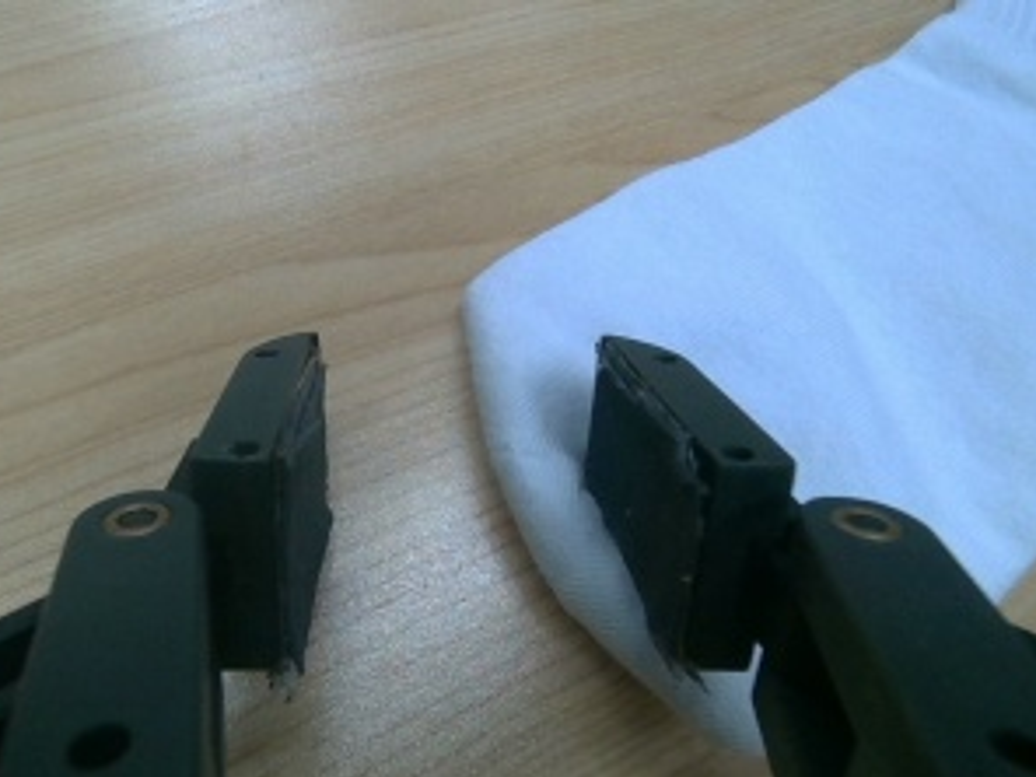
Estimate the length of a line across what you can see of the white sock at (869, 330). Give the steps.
Actual size ≈ 9.0 cm
Opposite edges: (759, 134), (1011, 583)
Apparent size = sqrt((1011 - 759)^2 + (583 - 134)^2) = 515 px
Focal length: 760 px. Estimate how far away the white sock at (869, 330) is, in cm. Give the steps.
Distance = focal length * actual size / apparent size = 760 * 9.0 / 515 = 13.3 cm
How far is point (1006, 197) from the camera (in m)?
0.140
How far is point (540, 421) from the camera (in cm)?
10.3
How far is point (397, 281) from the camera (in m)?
0.127
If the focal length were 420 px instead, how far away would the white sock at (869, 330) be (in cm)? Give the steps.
Distance = focal length * actual size / apparent size = 420 * 9.0 / 515 = 7.3 cm
